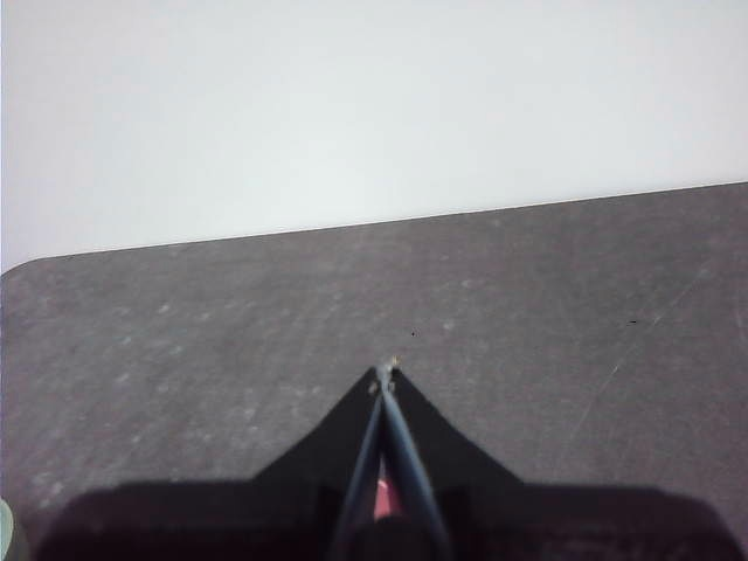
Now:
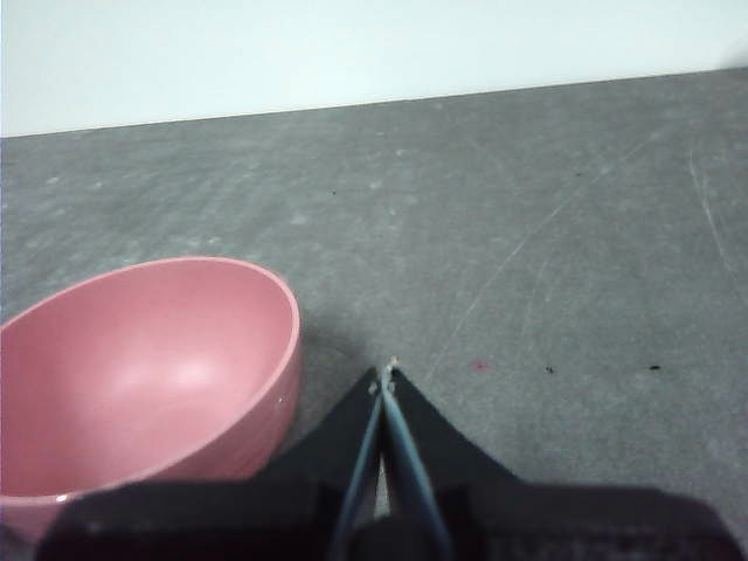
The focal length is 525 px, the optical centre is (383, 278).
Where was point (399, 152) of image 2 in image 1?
[465, 283]
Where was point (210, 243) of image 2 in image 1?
[314, 393]
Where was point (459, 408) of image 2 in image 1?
out of view
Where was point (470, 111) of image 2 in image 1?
[526, 231]
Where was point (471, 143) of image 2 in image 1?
[531, 274]
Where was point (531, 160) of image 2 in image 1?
[588, 300]
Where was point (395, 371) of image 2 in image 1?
on the gripper
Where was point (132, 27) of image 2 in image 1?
[222, 161]
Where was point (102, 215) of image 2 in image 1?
[216, 354]
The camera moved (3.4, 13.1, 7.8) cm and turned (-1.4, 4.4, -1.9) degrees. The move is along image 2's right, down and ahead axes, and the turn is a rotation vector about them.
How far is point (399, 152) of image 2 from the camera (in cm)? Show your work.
Match in image 1: (465, 283)
Lens distortion: small
Corrected for the turn = (465, 283) rotated by (1.4, -4.4, 1.9) degrees = (424, 272)
Shift in y = 272 - 152 = 120 px
Pixels from centre = 272 - 278 = -6 px
Depth = (focal length * move down - pixels from centre * move ahead) / shift = (525 * 13.1 - (-6) * 7.8) / 120 = (6877.5 - (-46.8)) / 120 = 6924.3 / 120 = 57.7 cm
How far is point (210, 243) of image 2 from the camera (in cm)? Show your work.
Match in image 1: (314, 393)
Lens distortion: small
Corrected for the turn = (314, 393) rotated by (1.4, -4.4, 1.9) degrees = (269, 378)
Shift in y = 378 - 243 = 135 px
Pixels from centre = 378 - 278 = 100 px
Depth = (focal length * move down - pixels from centre * move ahead) / shift = (525 * 13.1 - 100 * 7.8) / 135 = (6877.5 - 780) / 135 = 6097.5 / 135 = 45.2 cm
